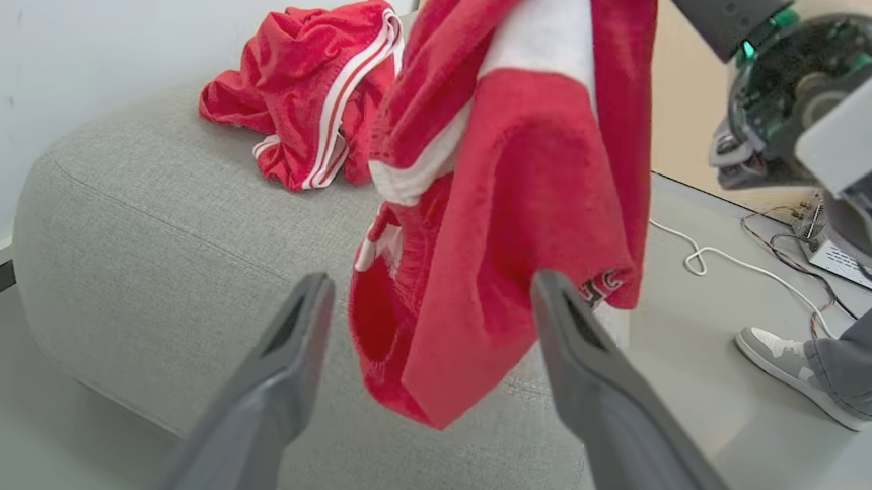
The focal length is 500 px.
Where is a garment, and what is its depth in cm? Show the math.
Position in the image: (302, 94)
Edge pixels: (273, 179), (317, 9)
Apparent size = sqrt((317 - 273)^2 + (179 - 9)^2) = 176 px
True size: about 13.9 cm
Depth = focal length * true size / apparent size = 500 * 13.9 / 176 = 39.5 cm
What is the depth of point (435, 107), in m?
0.191
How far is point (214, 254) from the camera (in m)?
0.377
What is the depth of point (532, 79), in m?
0.164
